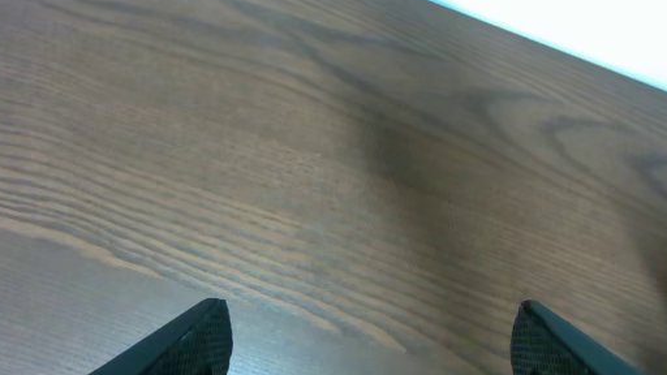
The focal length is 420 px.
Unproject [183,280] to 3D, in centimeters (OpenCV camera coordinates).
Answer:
(-12.6, 7.8, 37.0)

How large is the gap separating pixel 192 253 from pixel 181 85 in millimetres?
157

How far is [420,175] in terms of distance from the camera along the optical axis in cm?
40.7

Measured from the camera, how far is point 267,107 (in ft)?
1.34

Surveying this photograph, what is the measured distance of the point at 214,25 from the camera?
42.2cm

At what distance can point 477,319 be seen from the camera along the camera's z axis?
381 mm

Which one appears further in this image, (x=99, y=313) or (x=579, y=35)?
(x=579, y=35)

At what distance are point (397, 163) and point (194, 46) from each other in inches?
8.94

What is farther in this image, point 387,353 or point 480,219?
point 480,219

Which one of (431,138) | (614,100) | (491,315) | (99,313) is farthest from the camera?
(614,100)

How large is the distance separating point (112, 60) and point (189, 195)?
0.15 meters

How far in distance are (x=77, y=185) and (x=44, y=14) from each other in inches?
6.72

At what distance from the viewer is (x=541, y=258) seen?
399 millimetres

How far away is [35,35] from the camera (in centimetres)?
40.5

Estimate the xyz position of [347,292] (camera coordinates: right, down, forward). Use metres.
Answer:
(0.013, 0.092, 0.378)

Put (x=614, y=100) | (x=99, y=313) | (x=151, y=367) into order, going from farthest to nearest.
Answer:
(x=614, y=100)
(x=99, y=313)
(x=151, y=367)

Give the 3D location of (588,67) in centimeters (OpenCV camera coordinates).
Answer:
(28.9, -13.7, 45.1)

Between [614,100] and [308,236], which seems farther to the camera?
[614,100]

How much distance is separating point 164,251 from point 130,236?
32 mm

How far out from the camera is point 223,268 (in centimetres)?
37.4

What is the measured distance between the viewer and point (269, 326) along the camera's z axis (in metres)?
0.37

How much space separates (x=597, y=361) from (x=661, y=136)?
0.51m

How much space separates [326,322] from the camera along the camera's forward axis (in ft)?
1.22
